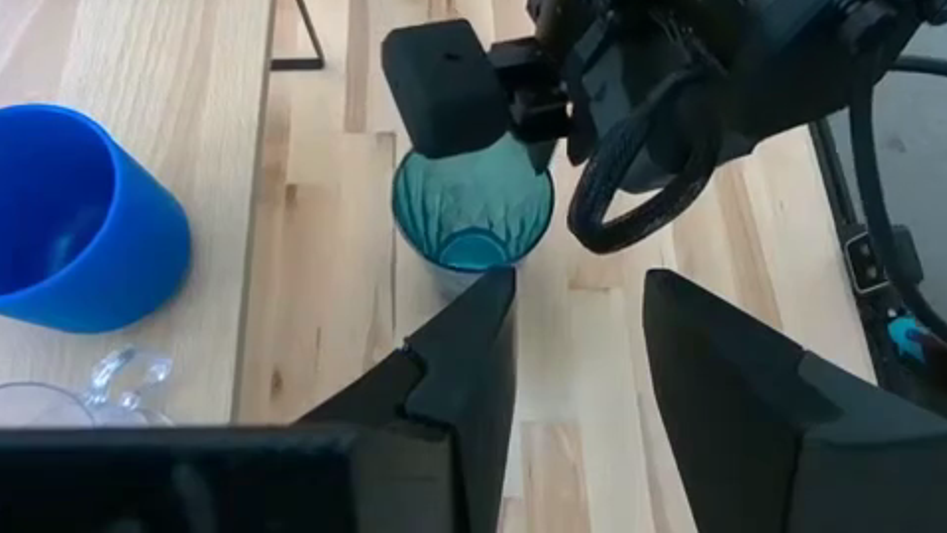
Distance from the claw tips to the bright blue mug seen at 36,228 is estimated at 32 centimeters.
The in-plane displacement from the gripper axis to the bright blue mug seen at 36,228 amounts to 25 centimeters left and 7 centimeters down.
